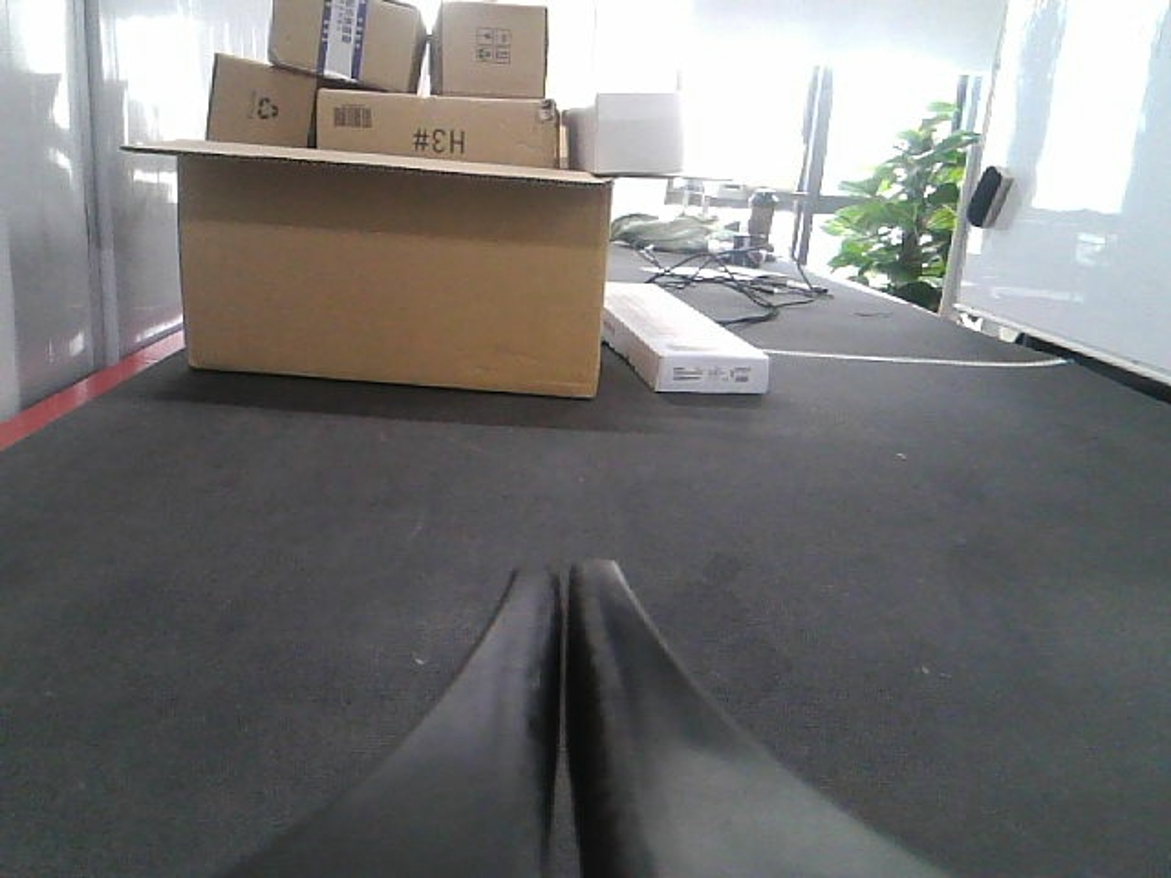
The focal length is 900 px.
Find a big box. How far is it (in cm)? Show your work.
Location: (394, 275)
Edge pixels: (181, 253), (602, 286)
Apparent span = √((602 − 181)² + (286 − 253)²) = 422 px
True span ≈ 43.6 cm
Distance from the camera = focal length × true span ÷ apparent span = 900 × 43.6 ÷ 422 = 93.0 cm
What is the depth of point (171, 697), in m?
0.43
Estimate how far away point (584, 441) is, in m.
0.85
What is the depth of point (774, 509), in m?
0.72
